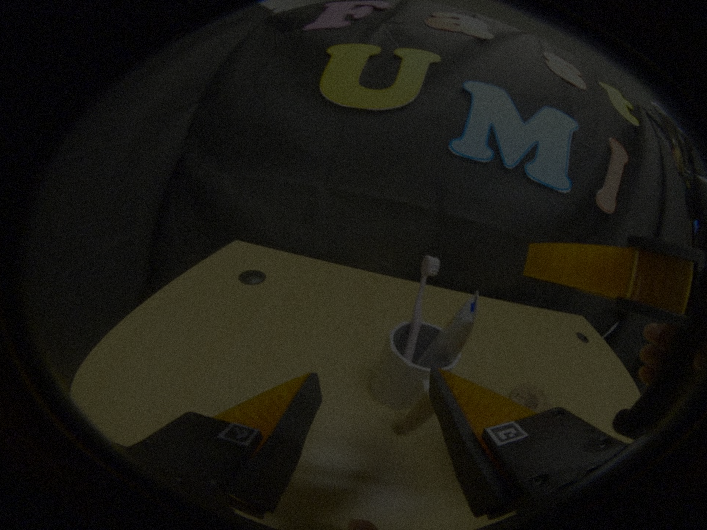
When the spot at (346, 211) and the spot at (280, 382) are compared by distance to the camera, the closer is the spot at (280, 382).
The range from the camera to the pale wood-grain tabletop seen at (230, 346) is 30.1 cm.
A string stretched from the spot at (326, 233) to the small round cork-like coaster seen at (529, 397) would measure 68.0 cm.
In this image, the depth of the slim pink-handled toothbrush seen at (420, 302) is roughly 25.9 cm.
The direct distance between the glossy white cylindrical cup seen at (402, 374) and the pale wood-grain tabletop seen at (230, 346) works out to 25.0 cm.
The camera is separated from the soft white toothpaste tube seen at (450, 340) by 20.8 cm.
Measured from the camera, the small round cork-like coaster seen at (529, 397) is 24.7 cm away.
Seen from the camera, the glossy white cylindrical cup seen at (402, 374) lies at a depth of 22.0 cm.
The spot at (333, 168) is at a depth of 61.0 cm.
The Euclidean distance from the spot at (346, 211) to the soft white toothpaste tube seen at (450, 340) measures 53.2 cm.
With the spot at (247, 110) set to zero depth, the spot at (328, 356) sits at -21.7 cm.
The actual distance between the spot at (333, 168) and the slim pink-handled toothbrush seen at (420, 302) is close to 51.8 cm.
